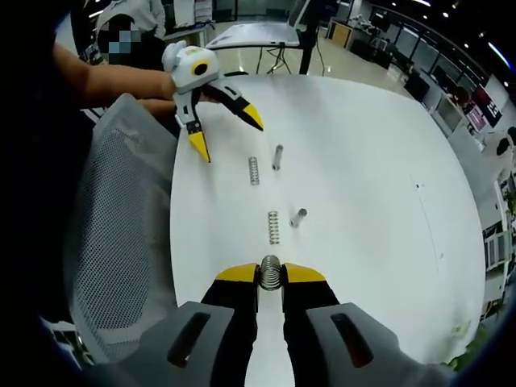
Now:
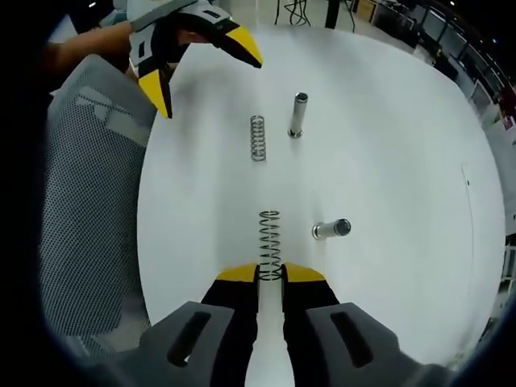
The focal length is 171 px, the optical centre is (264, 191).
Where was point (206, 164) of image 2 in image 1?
[222, 186]
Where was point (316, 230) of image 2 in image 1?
[292, 221]
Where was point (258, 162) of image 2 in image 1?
[255, 186]
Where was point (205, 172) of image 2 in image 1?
[222, 191]
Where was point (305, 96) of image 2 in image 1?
[282, 147]
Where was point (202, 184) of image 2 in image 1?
[220, 199]
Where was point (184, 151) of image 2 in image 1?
[204, 177]
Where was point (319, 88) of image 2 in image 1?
[293, 133]
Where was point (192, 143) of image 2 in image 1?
[210, 172]
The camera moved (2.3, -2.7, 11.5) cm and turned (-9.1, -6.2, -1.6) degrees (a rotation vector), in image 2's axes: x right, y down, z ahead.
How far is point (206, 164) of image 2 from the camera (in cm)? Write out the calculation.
Match in image 1: (222, 186)
Lens distortion: small
Corrected for the turn = (222, 186) rotated by (9.1, 6.2, 1.6) degrees = (241, 158)
Parallax in x = 241 - 206 = 35 px
Pixels from centre = 241 - 264 = -23 px
Depth = (focal length * move right - pixels from centre * move ahead) / parallax = (171 * 2.3 - (-23) * 11.5) / 35 = (393.3 - (-264.5)) / 35 = 657.8 / 35 = 18.8 cm
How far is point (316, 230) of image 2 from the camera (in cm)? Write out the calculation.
Match in image 1: (292, 221)
Lens distortion: small
Corrected for the turn = (292, 221) rotated by (9.1, 6.2, 1.6) degrees = (310, 195)
Parallax in y = 195 - 230 = -35 px
Pixels from centre = 195 - 191 = 4 px
Depth = (focal length * move down - pixels from centre * move ahead) / parallax = (171 * (-2.7) - 4 * 11.5) / (-35) = (-461.7 - 46) / (-35) = -507.7 / (-35) = 14.5 cm
